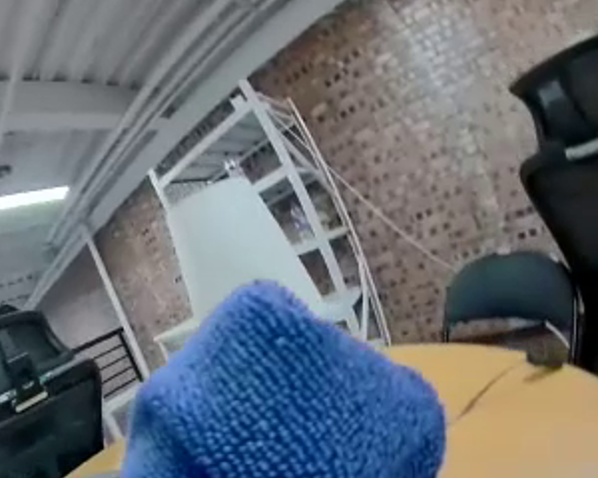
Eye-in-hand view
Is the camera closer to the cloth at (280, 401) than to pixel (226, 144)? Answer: yes
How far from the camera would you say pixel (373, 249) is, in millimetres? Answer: 2304 millimetres
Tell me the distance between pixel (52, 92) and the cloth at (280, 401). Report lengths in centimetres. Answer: 267.7 centimetres
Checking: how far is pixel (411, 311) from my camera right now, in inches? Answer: 88.2 inches
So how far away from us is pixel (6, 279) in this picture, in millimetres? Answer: 2992 millimetres
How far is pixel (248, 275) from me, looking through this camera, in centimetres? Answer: 29.9 centimetres
